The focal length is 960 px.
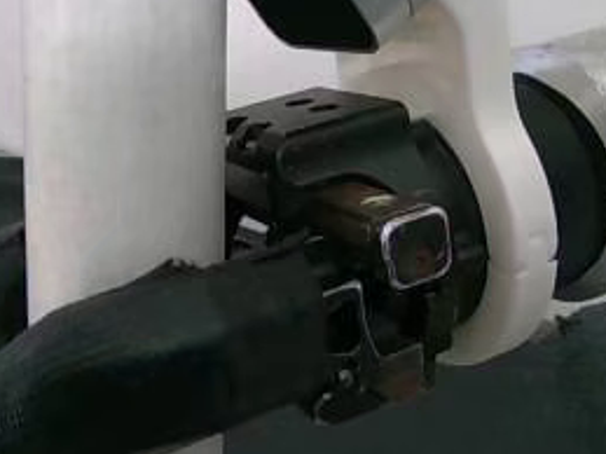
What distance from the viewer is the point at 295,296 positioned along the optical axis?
0.502ft

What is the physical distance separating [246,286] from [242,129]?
45 mm

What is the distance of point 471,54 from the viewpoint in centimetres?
18.2

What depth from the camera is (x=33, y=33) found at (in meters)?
0.157

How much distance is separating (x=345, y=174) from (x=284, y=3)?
1.40 inches

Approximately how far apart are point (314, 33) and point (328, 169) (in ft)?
0.095

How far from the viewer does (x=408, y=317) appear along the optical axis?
170mm

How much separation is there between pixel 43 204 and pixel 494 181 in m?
0.086

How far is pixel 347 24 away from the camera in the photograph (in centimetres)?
17.8

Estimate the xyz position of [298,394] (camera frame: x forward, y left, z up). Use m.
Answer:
(0.154, 0.001, -0.027)

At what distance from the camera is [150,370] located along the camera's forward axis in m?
0.135

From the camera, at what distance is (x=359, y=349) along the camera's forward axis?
163mm

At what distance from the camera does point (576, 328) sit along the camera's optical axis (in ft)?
0.315

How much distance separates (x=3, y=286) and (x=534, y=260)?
0.103 metres

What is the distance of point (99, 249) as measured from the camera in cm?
15.7

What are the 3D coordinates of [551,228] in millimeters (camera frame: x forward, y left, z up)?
(195, -49, 0)

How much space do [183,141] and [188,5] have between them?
0.073 ft

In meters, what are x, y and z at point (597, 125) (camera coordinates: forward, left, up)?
(0.213, -0.063, 0.022)
